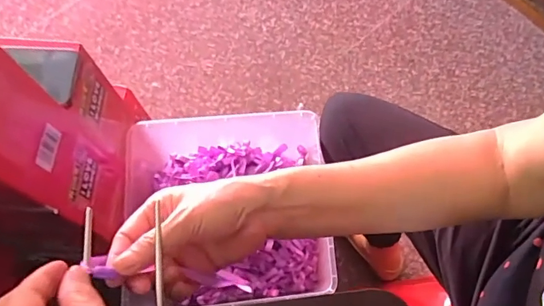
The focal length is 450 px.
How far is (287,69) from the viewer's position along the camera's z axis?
1299 mm

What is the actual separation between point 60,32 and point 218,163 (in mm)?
873

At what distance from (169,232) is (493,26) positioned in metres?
1.35

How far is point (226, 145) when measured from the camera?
820 millimetres

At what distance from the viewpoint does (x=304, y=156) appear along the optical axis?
83.7 cm

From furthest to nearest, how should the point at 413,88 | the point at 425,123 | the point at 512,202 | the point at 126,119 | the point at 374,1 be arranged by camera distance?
the point at 374,1 → the point at 413,88 → the point at 126,119 → the point at 425,123 → the point at 512,202

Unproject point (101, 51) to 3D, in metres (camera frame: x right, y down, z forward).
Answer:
(-0.455, -0.273, 1.373)

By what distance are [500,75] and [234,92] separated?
77.4 centimetres

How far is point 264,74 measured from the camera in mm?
1295

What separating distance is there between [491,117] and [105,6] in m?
1.15

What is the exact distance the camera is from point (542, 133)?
0.31 meters

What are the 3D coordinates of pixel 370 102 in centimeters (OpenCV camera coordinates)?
(14.2, -7.2, 64.3)

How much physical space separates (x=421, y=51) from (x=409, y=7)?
16.7 centimetres

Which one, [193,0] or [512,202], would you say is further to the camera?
[193,0]

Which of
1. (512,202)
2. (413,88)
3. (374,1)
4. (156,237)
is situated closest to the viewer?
(156,237)

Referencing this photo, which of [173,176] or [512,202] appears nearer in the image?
[512,202]

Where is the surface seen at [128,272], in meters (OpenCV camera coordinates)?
(-0.096, 0.083, 0.326)

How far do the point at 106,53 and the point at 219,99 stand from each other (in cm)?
34.4

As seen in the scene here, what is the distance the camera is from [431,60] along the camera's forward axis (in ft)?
4.24

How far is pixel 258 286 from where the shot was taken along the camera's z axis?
0.73 m

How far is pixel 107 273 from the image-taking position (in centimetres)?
32.2

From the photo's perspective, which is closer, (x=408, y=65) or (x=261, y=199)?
(x=261, y=199)

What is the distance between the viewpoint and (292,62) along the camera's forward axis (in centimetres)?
130.6
